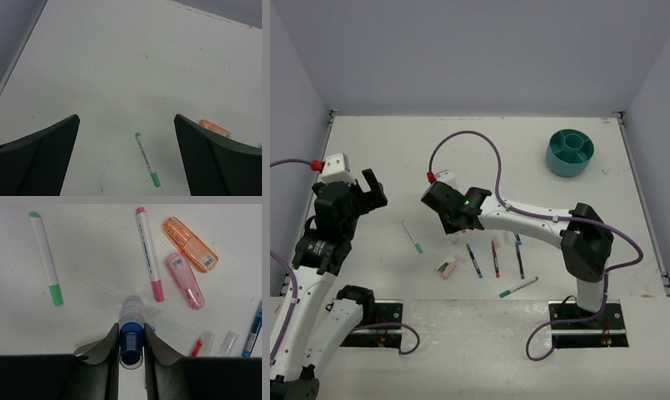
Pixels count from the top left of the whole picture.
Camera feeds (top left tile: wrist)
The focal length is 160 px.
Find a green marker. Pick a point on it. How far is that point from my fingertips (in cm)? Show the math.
Where the fingertips would meet: pixel (124, 125), depth ≈ 14.8 cm
Green marker: pixel (147, 159), depth ≈ 35.6 cm
Ahead = object depth - fingertip depth = 35.6 - 14.8 = 20.8 cm
Right of the fingertips ≈ 4.0 cm
Down from the fingertips ≈ 11.1 cm
Total distance = √(ahead² + right² + down²) = √(20.8² + 4.0² + 11.1²) = 23.9 cm
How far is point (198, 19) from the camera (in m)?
0.52
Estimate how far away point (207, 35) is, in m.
0.51
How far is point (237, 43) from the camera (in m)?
0.52
